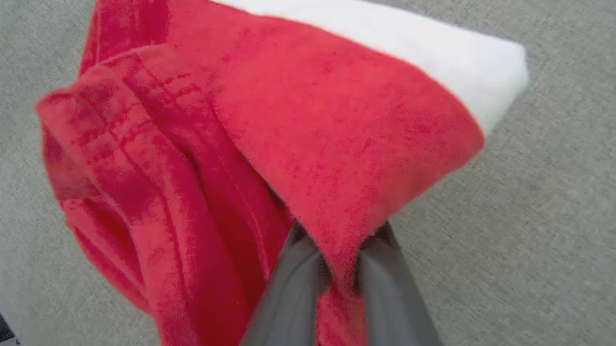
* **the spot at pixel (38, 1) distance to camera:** 9.9 in
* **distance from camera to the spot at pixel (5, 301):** 8.7 in
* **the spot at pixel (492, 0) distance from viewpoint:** 7.4 in
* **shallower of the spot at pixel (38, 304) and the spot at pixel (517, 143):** the spot at pixel (517, 143)
